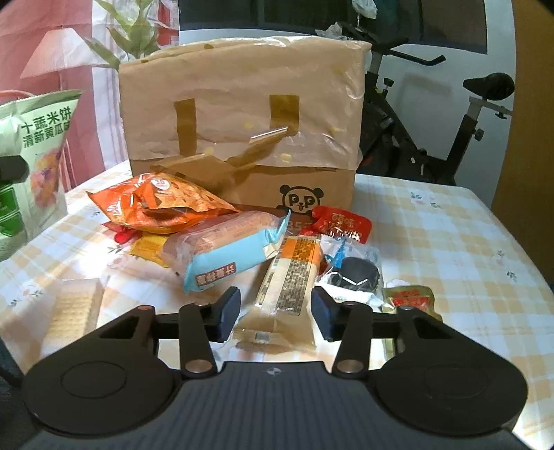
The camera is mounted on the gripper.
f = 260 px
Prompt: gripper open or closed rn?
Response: Open

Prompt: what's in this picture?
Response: A black gripper in front of a table scattered with shiny packets, with a large cardboard box behind them and an exercise bike in the background.

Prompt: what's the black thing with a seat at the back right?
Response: It's an exercise bike.

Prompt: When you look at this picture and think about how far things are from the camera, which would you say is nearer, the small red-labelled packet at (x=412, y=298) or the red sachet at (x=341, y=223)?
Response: The small red-labelled packet

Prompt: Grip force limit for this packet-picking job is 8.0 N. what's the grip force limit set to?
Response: The grip force limit is 8.0 N.

